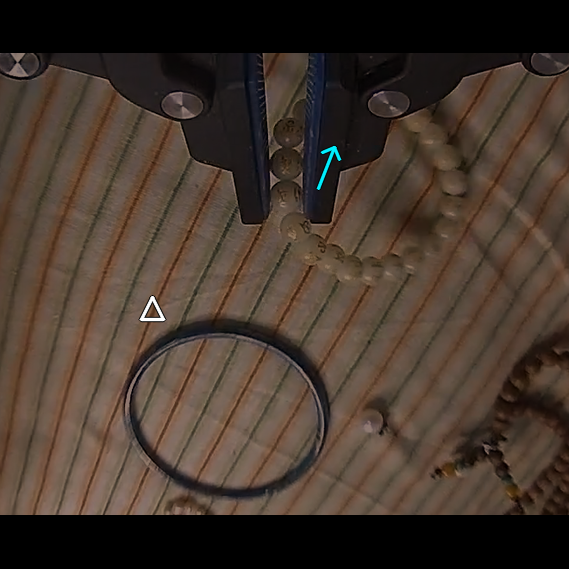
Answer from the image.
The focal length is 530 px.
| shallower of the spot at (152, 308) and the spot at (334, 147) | The spot at (334, 147). |
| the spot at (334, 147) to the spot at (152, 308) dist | 94 millimetres. |
